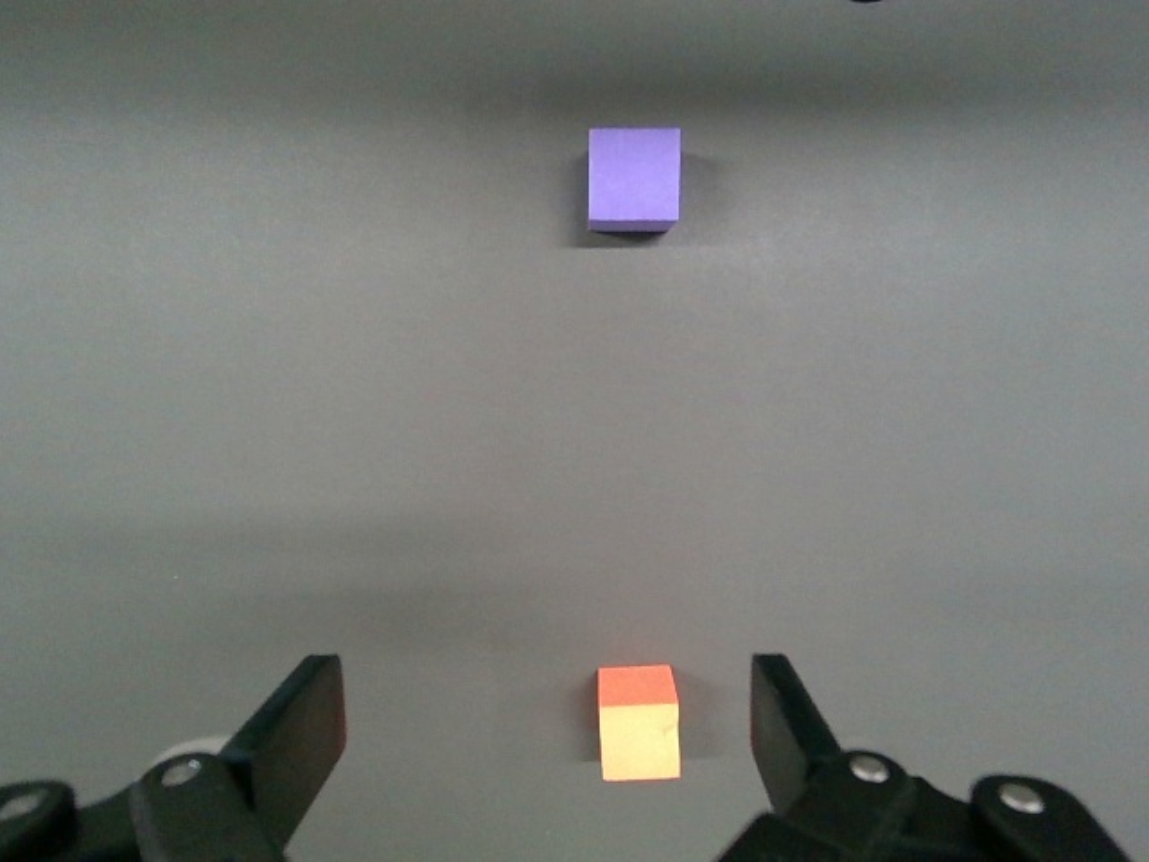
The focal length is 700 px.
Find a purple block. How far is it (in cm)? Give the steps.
Location: (634, 176)
Endpoints: (587, 180), (679, 180)
Apparent size = 679 - 587 = 92 px
True size: about 6.2 cm
Depth = focal length * true size / apparent size = 700 * 6.2 / 92 = 47.2 cm
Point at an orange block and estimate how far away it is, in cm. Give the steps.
Location: (638, 721)
Endpoints: (636, 667), (641, 780)
Apparent size = sqrt((641 - 636)^2 + (780 - 667)^2) = 113 px
True size: about 8.4 cm
Depth = focal length * true size / apparent size = 700 * 8.4 / 113 = 52.0 cm
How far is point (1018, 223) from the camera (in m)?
0.522
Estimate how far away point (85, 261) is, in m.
0.535
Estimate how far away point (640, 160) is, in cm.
46.9
